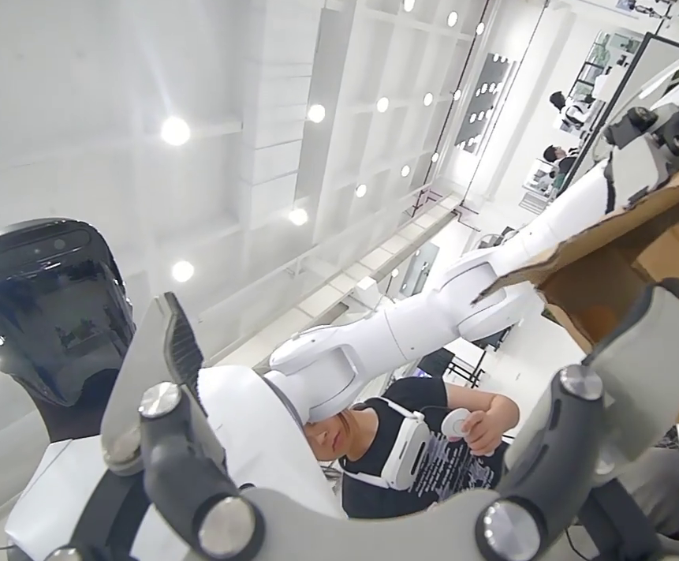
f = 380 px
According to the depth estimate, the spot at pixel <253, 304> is 5.49 m from the camera.
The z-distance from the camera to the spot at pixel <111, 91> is 3.45 m.
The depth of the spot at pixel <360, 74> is 4.97 m.
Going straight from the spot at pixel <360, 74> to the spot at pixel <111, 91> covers 2.94 m.
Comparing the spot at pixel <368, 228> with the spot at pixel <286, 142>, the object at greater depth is the spot at pixel <368, 228>.
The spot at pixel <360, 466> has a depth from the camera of 0.91 m.
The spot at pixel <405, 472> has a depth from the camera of 0.82 m.
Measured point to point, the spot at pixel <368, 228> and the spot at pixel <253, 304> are 2.43 m apart.
